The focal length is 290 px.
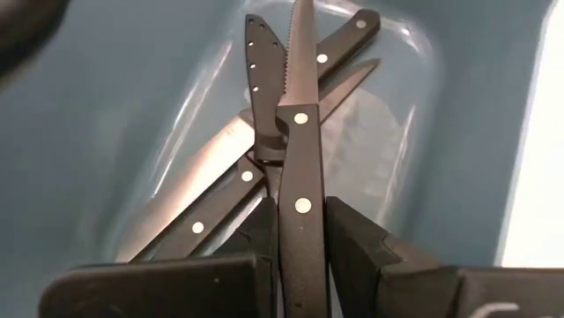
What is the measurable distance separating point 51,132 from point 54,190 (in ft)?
0.084

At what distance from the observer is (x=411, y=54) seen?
195mm

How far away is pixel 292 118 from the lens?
0.111 metres

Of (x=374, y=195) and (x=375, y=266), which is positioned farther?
(x=374, y=195)

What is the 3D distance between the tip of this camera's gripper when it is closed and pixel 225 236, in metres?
0.077

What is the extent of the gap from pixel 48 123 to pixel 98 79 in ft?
0.096

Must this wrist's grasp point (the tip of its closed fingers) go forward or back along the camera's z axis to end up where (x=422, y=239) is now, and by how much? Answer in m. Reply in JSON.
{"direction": "forward", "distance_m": 0.034}

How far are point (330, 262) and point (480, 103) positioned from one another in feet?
0.382

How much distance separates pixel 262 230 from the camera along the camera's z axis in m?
0.076

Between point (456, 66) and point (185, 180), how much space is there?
182 millimetres

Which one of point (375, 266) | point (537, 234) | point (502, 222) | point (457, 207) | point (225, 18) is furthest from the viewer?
point (225, 18)

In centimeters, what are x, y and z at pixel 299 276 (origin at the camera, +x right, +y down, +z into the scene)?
(0.4, 3.3, 8.4)

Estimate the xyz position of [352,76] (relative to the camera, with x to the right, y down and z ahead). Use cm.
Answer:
(4.6, -5.6, 18.8)

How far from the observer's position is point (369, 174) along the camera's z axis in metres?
0.175

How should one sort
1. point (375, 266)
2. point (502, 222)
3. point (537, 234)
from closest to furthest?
1. point (375, 266)
2. point (502, 222)
3. point (537, 234)

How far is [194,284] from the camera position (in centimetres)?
3.5

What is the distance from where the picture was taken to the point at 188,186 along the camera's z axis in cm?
17.4

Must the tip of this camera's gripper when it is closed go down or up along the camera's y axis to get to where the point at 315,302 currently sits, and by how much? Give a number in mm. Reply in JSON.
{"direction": "down", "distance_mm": 21}

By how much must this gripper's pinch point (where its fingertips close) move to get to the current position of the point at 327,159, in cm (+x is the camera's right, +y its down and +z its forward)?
(1.7, -2.1, 6.9)

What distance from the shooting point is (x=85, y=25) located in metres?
0.118

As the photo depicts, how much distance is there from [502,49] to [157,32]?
0.585ft

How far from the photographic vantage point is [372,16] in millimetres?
178

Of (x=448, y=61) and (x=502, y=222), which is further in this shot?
(x=448, y=61)

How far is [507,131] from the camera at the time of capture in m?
0.118

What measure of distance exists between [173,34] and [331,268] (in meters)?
0.154

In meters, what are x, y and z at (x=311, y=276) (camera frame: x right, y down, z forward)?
(0.008, 0.034, 0.084)

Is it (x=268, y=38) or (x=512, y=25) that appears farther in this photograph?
(x=268, y=38)
